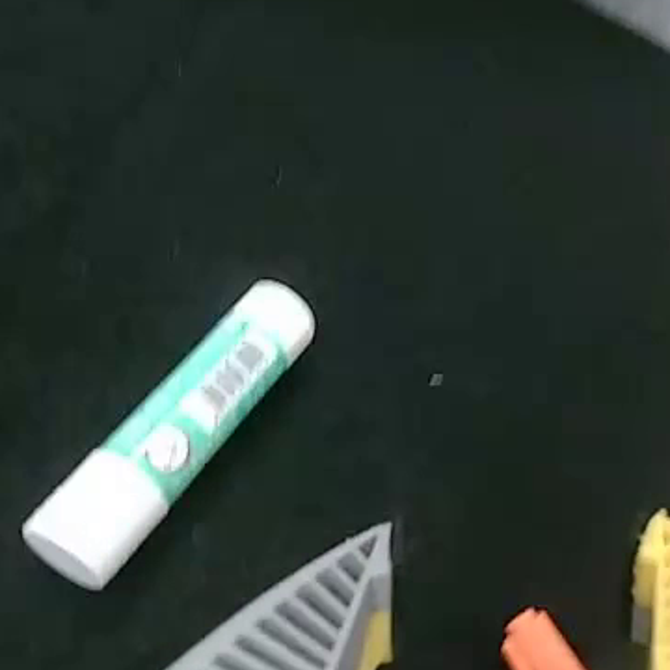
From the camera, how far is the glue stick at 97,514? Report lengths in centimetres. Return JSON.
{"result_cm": 18.6}
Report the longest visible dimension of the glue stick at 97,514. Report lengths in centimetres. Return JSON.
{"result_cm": 8.9}
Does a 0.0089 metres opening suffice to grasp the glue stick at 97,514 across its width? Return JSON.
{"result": false}
